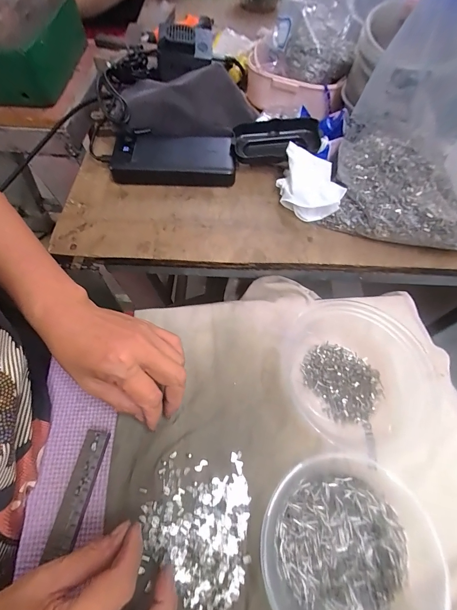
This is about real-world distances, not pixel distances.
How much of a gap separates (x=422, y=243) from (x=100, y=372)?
34.9 cm

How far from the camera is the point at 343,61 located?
40.5 cm

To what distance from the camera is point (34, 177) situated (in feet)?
1.965

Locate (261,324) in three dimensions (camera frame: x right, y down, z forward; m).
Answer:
(0.037, 0.022, 0.332)

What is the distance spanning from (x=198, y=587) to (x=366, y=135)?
44.9 centimetres

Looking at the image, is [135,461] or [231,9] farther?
[231,9]

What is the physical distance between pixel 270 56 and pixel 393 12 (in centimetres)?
19.1

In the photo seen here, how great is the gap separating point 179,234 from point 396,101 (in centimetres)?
27.4

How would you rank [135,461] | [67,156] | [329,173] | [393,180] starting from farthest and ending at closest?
[67,156], [329,173], [393,180], [135,461]

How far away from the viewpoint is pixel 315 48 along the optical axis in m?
0.399

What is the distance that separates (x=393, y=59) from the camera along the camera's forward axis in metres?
0.293

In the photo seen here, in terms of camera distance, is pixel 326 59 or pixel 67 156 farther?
pixel 67 156

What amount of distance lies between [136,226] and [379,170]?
0.281 m

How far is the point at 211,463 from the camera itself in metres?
0.263

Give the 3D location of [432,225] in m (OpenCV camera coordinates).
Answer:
(0.212, -0.083, 0.315)

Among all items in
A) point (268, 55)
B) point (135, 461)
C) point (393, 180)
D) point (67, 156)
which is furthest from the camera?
point (67, 156)

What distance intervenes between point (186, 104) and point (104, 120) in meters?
0.126

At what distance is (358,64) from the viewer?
14.64 inches

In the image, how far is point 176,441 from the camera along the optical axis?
0.886 feet

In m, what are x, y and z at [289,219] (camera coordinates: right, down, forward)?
(0.074, -0.105, 0.371)

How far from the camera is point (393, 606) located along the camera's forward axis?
214 mm

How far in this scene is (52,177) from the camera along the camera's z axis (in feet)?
1.968

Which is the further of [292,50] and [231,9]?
[231,9]
